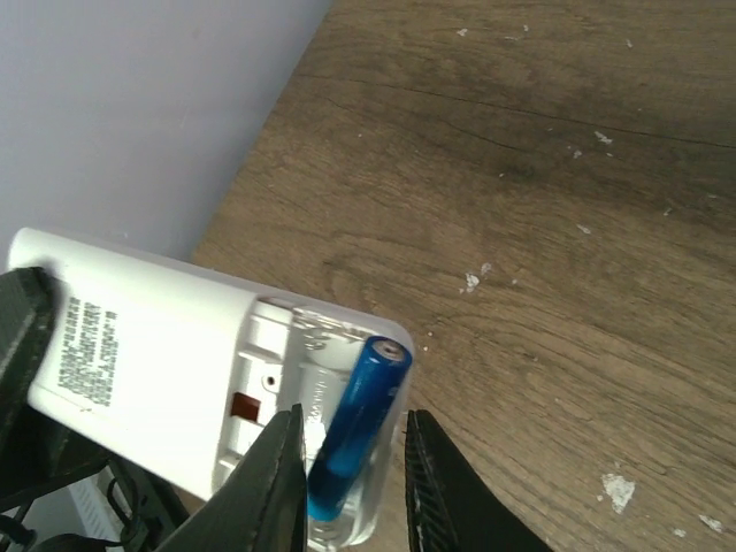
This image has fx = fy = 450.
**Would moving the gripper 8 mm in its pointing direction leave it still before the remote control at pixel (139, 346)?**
yes

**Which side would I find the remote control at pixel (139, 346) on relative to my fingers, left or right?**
left

